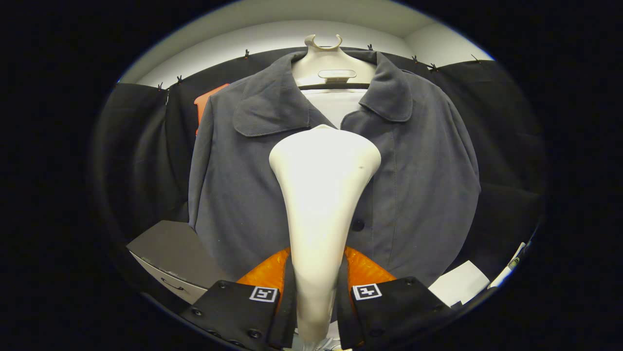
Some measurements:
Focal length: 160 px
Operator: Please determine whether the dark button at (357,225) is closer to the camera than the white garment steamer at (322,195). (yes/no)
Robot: No
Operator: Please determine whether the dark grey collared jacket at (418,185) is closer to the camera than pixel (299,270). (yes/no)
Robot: No
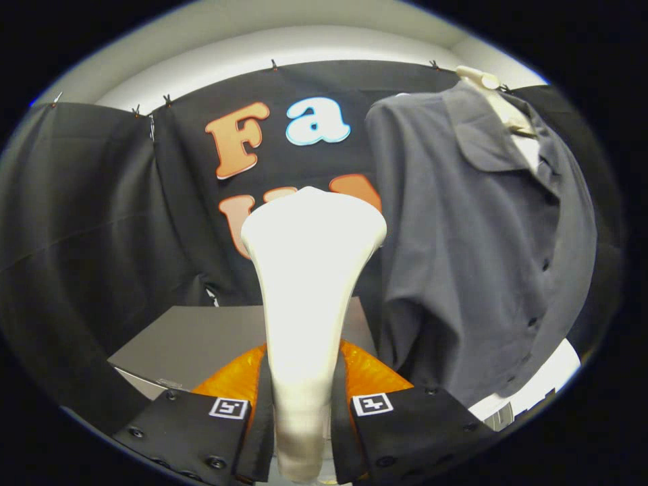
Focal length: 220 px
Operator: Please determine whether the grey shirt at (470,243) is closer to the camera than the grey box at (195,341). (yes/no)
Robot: Yes
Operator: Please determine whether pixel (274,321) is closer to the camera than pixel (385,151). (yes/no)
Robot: Yes
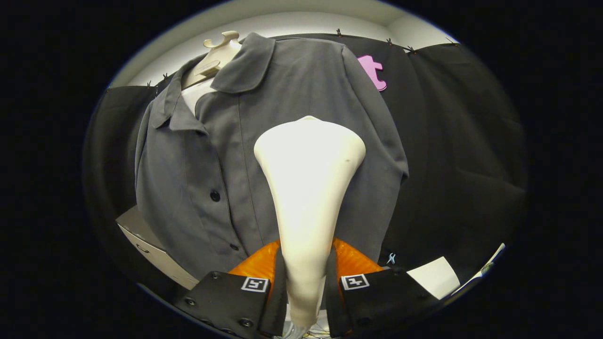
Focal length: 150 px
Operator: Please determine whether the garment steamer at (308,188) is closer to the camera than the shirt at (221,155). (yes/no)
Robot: Yes
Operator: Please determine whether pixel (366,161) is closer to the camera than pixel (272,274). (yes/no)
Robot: No
